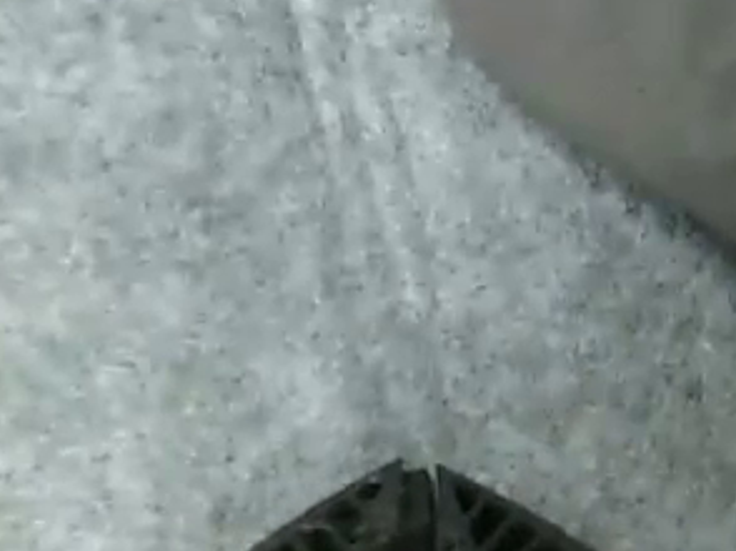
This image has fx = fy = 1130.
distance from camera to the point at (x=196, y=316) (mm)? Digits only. 144
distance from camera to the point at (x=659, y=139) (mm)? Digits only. 145
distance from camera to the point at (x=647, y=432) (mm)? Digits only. 149
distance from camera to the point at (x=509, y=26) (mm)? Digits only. 148
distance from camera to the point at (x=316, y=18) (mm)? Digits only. 147
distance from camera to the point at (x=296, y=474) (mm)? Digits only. 142
